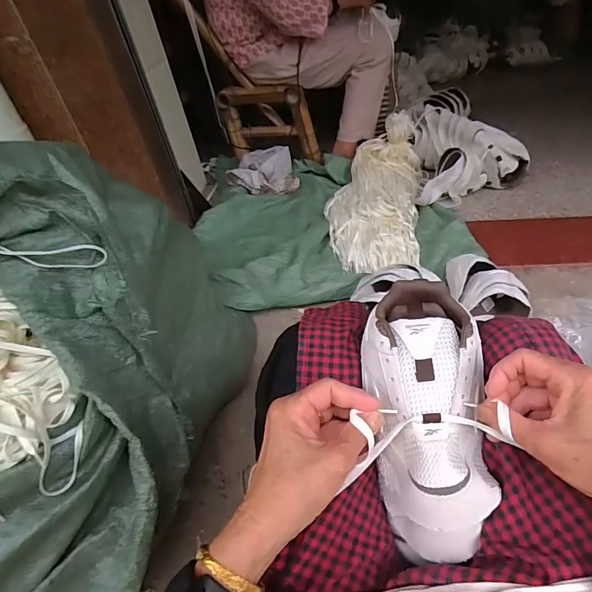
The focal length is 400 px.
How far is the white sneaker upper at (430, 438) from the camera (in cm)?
36.8
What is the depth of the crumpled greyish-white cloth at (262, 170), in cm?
133.4
